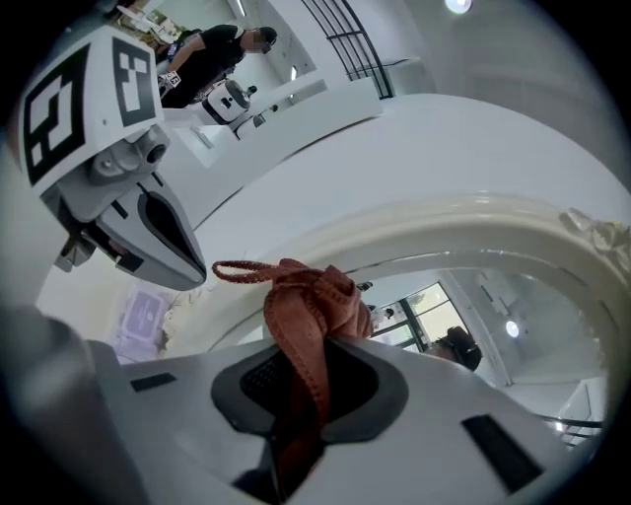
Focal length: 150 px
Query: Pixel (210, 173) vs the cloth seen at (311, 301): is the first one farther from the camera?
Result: Yes
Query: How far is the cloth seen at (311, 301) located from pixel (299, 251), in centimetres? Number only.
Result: 6.2
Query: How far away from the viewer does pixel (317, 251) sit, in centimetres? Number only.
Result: 13.3
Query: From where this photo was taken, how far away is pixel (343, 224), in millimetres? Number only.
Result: 138
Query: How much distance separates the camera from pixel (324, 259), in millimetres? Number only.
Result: 131
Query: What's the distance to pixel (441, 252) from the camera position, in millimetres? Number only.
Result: 102
